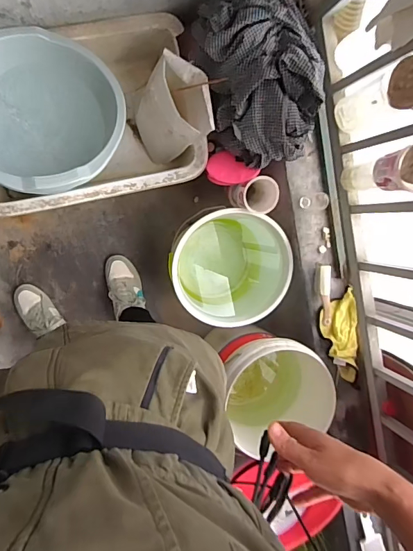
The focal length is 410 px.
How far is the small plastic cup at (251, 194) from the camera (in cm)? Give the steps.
Opposite edges: (228, 194), (279, 194)
Real size ≈ 13.2 cm
Size in pixels = 279 − 228 = 51 px
Distance = focal length × real size ÷ size in pixels = 410 × 13.2 ÷ 51 = 106.1 cm
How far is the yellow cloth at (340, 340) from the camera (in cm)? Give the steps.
Opposite edges: (348, 286), (350, 382)
Real size ≈ 25.5 cm
Size in pixels = √((350 − 348)² + (382 − 286)²) = 96 px
Distance = focal length × real size ÷ size in pixels = 410 × 25.5 ÷ 96 = 108.9 cm
